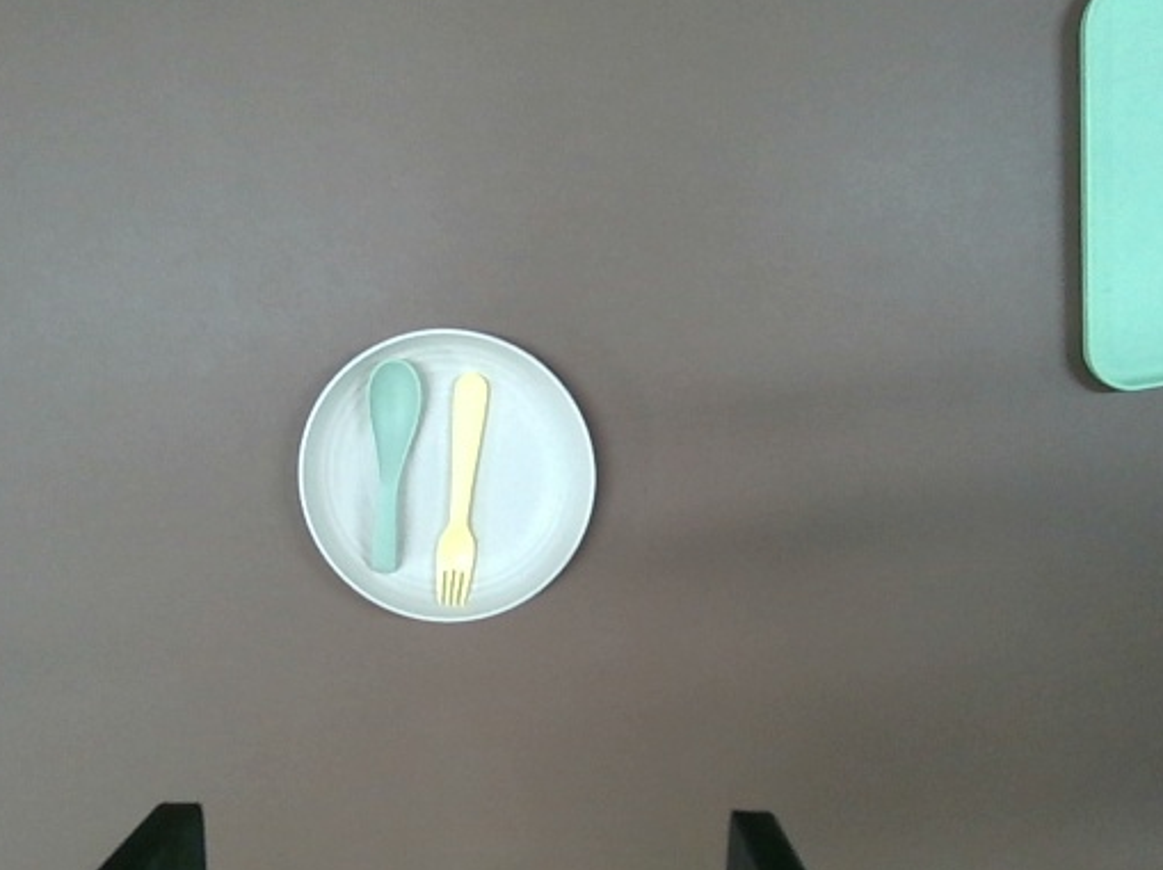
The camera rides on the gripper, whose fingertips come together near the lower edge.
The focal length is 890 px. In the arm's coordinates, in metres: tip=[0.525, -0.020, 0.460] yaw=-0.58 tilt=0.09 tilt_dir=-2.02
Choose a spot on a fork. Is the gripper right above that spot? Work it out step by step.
Fork: pixel (462, 485)
Where the gripper would land: (500, 501)
Gap right in the picture ≈ -0.025 m
Gap up in the picture ≈ 0.012 m
Picture right, in the arm's axes = (cos(yaw), sin(yaw)) = (cos(-0.58), sin(-0.58)) = (0.836, -0.548)
Picture up, in the arm's axes = (-sin(yaw), cos(yaw)) = (0.548, 0.836)
Move = gap right × picture right + gap up × picture up = -0.025 × (0.836, -0.548) + 0.012 × (0.548, 0.836) = (-0.014, 0.024) m
Goal = tip + move = (0.525, -0.020) + (-0.014, 0.024) = (0.511, 0.004) m
Distance to move = √((-0.014)² + 0.024²) = 0.028 m
Lined up (within 0.02 m)? 0.028 ≥ 0.02, so no
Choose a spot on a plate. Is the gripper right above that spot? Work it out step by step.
Plate: pixel (540, 462)
Where the gripper would land: (500, 501)
Gap right in the picture ≈ 0.028 m
Gap up in the picture ≈ 0.027 m
Picture right, in the arm's axes = (cos(yaw), sin(yaw)) = (cos(-0.58), sin(-0.58)) = (0.836, -0.548)
Picture up, in the arm's axes = (-sin(yaw), cos(yaw)) = (0.548, 0.836)
Move = gap right × picture right + gap up × picture up = 0.028 × (0.836, -0.548) + 0.027 × (0.548, 0.836) = (0.038, 0.007) m
Goal = tip + move = (0.525, -0.020) + (0.038, 0.007) = (0.563, -0.013) m
Distance to move = √(0.038² + 0.007²) = 0.039 m
Lined up (within 0.02 m)? 0.039 ≥ 0.02, so no
